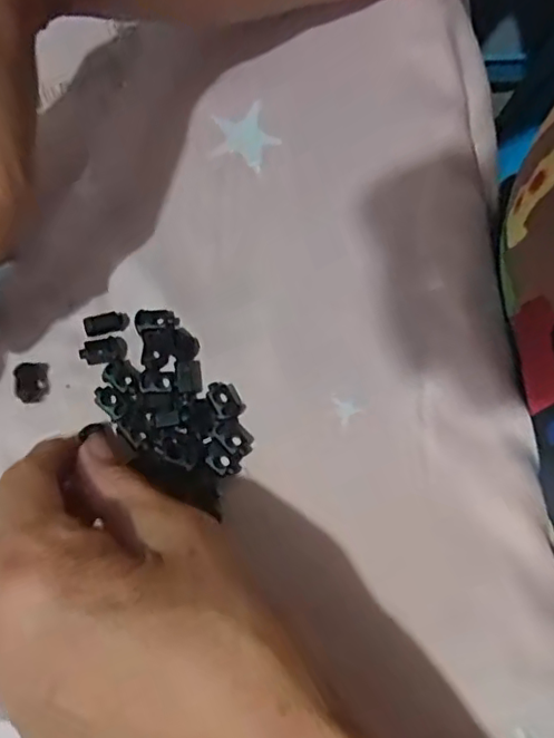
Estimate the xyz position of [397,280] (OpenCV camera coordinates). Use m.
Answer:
(0.045, -0.033, 0.285)

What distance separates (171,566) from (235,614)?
0.070ft

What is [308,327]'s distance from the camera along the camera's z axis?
0.27 metres

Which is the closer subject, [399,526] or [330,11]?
[399,526]

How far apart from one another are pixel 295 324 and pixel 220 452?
0.203 feet

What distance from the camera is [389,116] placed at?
320mm

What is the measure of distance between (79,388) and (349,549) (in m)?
0.12

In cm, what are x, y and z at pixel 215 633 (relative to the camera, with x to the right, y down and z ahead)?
(-1.7, 6.8, 15.1)

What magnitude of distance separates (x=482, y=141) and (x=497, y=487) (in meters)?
0.18

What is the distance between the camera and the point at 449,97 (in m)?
0.33

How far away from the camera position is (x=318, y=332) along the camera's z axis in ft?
0.88

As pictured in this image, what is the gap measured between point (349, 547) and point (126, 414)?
10.0 cm

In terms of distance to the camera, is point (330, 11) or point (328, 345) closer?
point (328, 345)

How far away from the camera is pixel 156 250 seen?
0.891 ft

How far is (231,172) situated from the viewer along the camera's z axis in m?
0.29

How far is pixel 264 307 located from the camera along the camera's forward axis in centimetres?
26.9

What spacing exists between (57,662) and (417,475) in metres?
0.16

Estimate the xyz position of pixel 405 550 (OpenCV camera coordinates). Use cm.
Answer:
(4.5, 7.2, 24.7)

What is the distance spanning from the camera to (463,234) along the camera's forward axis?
0.976 feet

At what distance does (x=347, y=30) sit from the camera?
33.9cm
